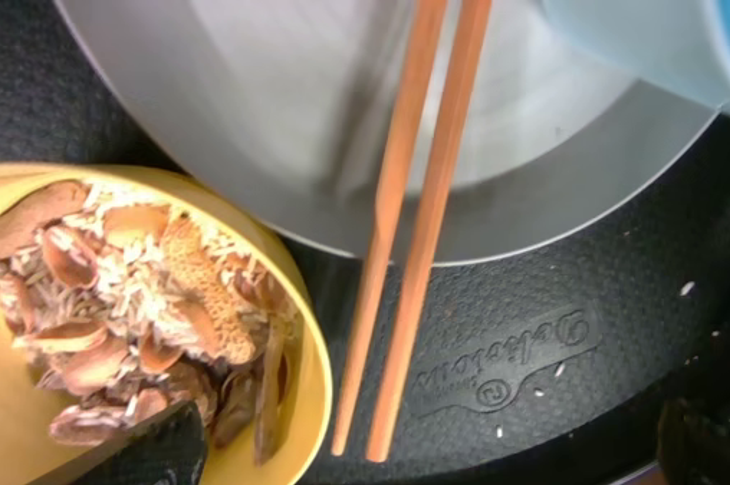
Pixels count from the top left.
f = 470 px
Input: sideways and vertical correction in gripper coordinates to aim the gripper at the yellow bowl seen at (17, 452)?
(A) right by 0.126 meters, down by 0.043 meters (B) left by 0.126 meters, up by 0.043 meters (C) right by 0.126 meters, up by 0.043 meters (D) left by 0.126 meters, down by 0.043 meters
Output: D
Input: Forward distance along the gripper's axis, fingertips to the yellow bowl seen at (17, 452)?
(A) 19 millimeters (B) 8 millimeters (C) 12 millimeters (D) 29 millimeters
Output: D
